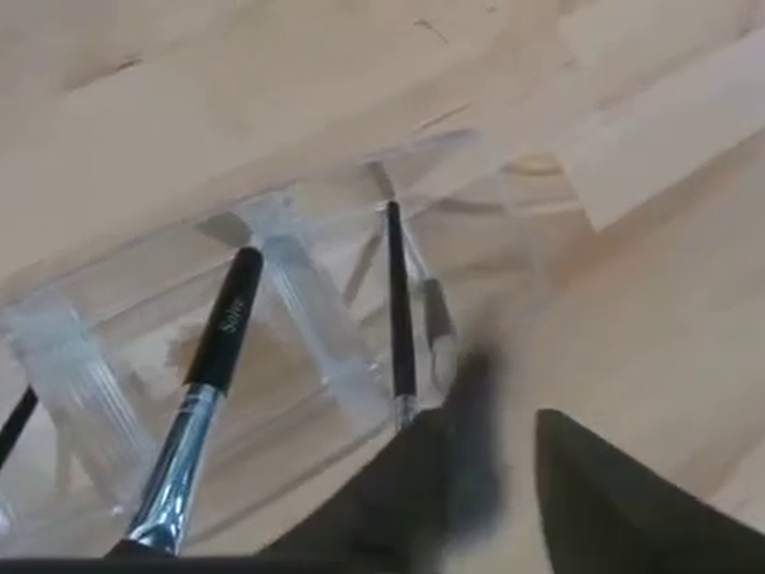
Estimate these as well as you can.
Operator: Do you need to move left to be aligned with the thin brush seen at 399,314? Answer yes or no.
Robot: yes
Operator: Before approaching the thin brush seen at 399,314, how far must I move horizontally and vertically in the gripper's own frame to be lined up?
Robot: 2.6 cm to the left and 2.1 cm down
